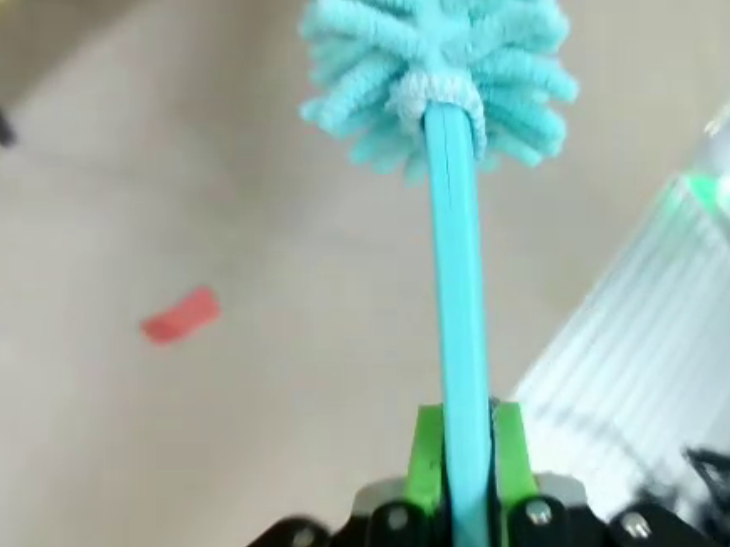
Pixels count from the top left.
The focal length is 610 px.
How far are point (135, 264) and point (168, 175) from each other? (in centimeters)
Just about 6.1 centimeters.
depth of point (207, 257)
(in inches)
15.3 inches.
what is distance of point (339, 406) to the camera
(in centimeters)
The depth is 41.9 centimeters.
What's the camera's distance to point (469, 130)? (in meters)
Depth: 0.124 meters.
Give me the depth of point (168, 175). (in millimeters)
The camera is 378 millimeters from point (168, 175).
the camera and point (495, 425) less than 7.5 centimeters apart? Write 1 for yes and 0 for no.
0
